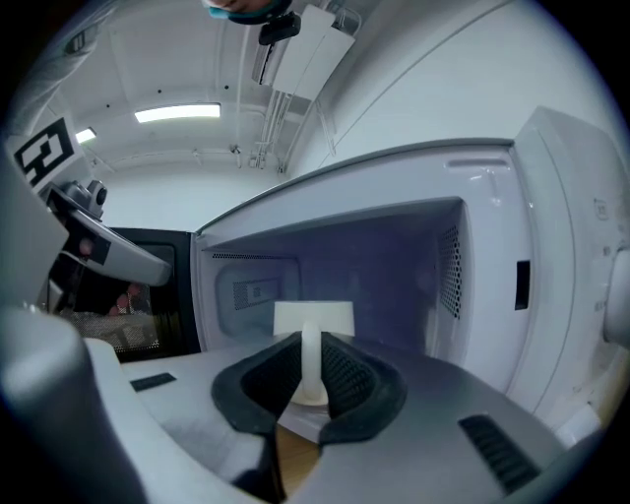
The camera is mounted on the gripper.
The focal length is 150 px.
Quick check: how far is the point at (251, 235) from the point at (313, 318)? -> roughly 8.7 cm
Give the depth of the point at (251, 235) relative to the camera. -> roughly 12.2 cm
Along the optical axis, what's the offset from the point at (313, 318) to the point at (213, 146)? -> roughly 179.2 cm
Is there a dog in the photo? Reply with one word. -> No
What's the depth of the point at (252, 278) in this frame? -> roughly 28.7 cm
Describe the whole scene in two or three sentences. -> A gripper with dark, textured fingers is around a white object in front of an open, empty-looking microwave. The microwave has a pale interior, with its door swung open to the left and a control panel on the right. Behind it are white walls and a ceiling with bright lights.
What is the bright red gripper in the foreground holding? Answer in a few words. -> The gripper's fingers are black, not red; they're around a white object.
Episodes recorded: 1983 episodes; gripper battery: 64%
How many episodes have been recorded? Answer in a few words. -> 1983 episodes
